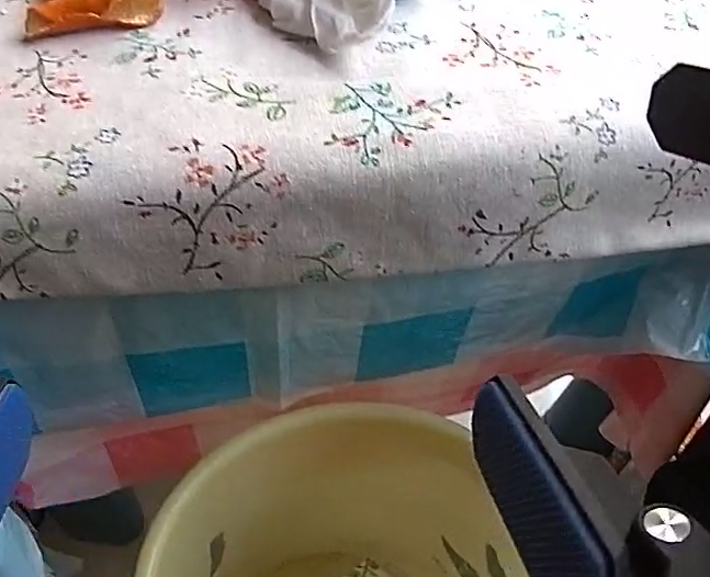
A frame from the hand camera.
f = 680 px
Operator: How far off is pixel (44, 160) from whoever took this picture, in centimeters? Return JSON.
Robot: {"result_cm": 22.3}
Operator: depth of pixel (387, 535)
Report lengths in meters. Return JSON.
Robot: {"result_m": 0.484}
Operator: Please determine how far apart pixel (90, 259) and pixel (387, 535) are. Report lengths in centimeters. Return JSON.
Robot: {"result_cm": 34.3}
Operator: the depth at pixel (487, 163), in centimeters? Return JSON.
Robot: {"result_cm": 24.4}
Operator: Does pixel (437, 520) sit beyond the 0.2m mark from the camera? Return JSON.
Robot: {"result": true}
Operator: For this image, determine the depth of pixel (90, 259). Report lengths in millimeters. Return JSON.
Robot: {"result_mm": 230}
